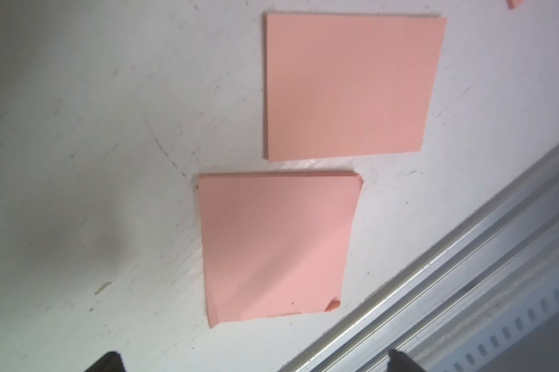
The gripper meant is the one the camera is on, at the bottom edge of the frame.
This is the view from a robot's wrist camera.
(1) From the fingertips, how would one move along the gripper's axes to arrive at the bent pink sticky note at <275, 219>? (Unit: cm) Round it.
Solution: right by 1, then up by 3, then forward by 5
